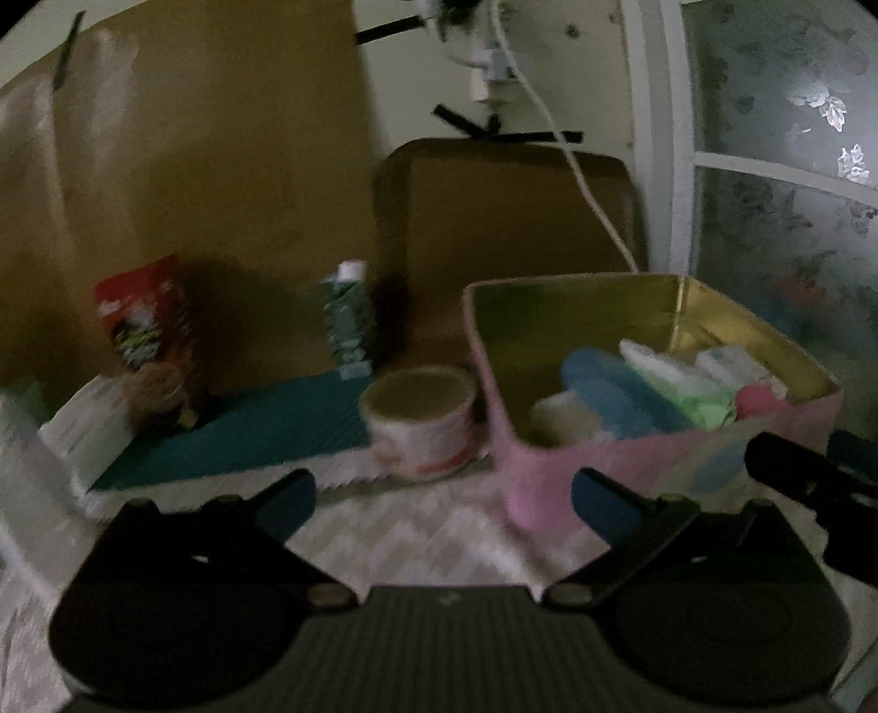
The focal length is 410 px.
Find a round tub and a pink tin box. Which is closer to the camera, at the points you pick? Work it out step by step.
Round tub: pixel (420, 425), depth ~ 28.8 cm
Pink tin box: pixel (631, 461), depth ~ 21.8 cm
Compare the depths: 21.8 < 28.8
Answer: pink tin box
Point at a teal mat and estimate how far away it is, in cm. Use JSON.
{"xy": [247, 434], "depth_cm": 37.3}
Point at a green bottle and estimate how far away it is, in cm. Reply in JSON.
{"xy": [349, 318], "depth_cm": 44.9}
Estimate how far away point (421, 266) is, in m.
0.494
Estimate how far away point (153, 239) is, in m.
0.381
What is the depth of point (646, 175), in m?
0.511
